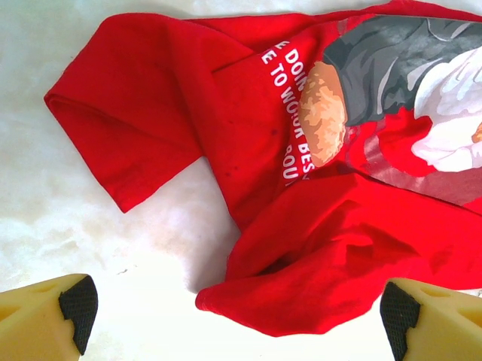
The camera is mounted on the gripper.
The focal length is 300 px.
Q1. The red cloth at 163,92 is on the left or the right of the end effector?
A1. Left.

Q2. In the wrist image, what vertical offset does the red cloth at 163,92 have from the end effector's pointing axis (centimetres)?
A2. 4.4 centimeters up.

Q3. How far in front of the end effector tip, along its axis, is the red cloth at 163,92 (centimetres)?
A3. 10.8 centimeters.

